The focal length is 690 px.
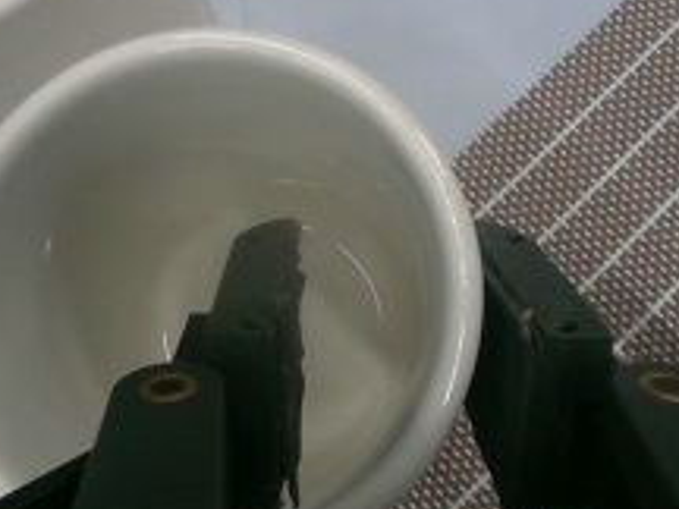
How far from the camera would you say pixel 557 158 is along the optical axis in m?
0.148

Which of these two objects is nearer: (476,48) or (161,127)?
(161,127)

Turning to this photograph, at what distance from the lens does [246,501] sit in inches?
2.71

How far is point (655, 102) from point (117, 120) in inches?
4.58

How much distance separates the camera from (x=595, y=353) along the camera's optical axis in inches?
2.76

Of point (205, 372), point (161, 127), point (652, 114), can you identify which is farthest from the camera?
point (652, 114)

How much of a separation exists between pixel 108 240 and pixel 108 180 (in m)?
0.012

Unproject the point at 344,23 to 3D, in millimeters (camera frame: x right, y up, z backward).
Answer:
(1, 53, -156)

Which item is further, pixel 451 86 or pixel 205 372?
pixel 451 86

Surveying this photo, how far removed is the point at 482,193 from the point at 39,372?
9.7 centimetres

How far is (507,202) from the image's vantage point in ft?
0.483

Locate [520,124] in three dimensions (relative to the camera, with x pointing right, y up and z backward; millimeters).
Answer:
(39, 29, -150)

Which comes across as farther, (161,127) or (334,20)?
(334,20)

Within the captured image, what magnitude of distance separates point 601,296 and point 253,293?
90mm

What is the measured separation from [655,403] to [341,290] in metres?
0.085

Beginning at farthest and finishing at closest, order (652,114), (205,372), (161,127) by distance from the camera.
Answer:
(652,114) > (161,127) > (205,372)

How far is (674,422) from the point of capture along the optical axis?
6.3 centimetres

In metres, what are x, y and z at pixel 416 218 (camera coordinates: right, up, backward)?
(0.009, 0.004, -0.082)

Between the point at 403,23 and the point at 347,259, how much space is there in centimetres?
5.7

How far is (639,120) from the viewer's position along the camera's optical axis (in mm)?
149

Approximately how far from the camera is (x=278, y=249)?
90mm

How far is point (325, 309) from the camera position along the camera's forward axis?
14.4 cm

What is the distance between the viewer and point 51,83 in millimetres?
82
